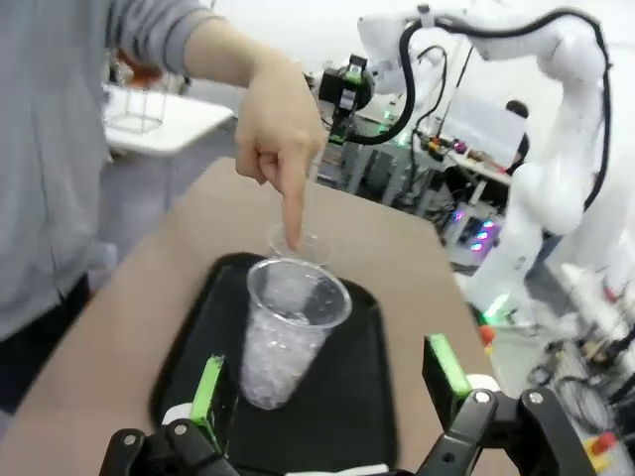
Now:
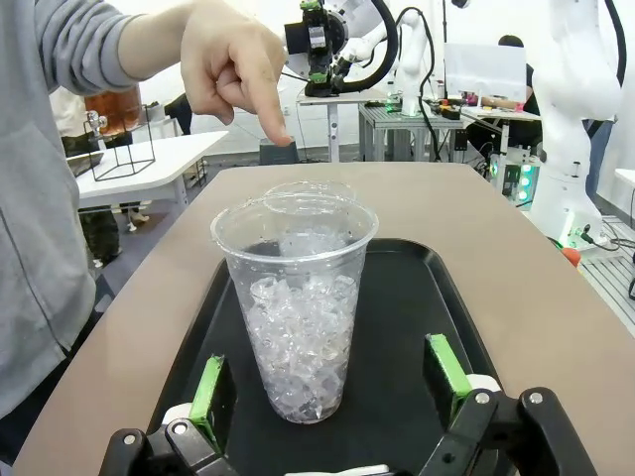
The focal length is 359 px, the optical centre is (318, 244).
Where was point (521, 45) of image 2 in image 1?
[525, 114]
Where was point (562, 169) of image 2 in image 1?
[508, 258]
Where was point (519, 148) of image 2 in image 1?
[489, 204]
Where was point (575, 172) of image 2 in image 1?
[519, 264]
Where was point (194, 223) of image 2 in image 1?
[193, 212]
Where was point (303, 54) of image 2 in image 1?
[330, 103]
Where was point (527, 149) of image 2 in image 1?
[496, 208]
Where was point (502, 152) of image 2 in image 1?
[471, 203]
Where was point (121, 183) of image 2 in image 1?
[129, 139]
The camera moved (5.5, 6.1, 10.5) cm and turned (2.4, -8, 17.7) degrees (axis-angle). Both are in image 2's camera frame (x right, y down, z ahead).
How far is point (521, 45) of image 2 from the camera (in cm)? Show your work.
Same point in image 1: (525, 114)
Lens distortion: too large to triangulate
Depth by eye ~ 211.4 cm
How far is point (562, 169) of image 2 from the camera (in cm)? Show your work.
Same point in image 1: (508, 258)
Lens distortion: too large to triangulate
Depth by eye ~ 59.4 cm
